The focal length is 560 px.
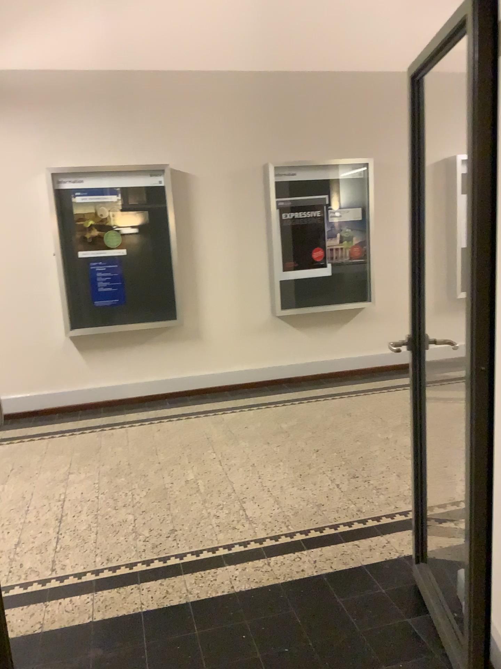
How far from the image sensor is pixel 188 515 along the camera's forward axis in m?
3.07

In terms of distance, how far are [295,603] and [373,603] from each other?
0.32 metres

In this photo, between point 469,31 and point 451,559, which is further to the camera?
point 451,559

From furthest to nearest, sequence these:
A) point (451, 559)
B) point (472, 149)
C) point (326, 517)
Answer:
1. point (326, 517)
2. point (451, 559)
3. point (472, 149)

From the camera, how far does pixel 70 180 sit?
499cm

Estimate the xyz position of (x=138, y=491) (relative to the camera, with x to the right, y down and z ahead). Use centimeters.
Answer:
(-68, 101, 341)

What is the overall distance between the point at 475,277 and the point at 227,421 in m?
3.39

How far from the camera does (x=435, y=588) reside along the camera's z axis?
2.14 meters

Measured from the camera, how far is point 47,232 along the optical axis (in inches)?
194

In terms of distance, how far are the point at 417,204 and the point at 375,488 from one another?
1838mm

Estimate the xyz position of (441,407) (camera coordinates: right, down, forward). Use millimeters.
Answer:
(1185, 497, 3434)

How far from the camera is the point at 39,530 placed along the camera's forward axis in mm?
2990

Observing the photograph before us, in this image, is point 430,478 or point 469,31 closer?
point 469,31

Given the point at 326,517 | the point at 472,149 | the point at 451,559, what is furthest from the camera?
the point at 326,517

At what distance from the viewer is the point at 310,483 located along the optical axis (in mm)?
3400

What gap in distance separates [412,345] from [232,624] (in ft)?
4.33

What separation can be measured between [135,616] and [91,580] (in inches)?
14.0

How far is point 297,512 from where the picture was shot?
3049mm

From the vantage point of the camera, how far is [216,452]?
3.99 meters

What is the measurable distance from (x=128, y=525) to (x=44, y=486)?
2.81 ft

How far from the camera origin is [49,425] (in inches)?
186

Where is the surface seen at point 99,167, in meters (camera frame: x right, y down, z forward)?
(-1.35, -1.43, 4.99)
